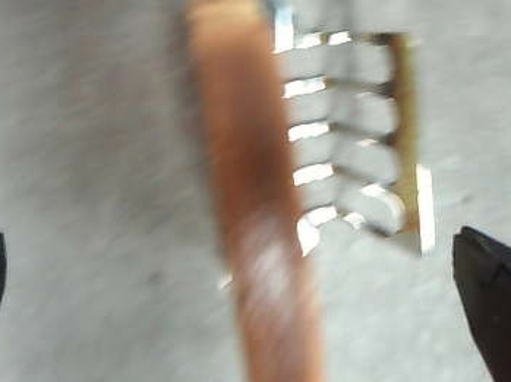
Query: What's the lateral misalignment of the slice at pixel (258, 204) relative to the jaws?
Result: Right 0.006 metres.
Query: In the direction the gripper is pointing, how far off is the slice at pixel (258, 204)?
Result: ~0.021 metres.
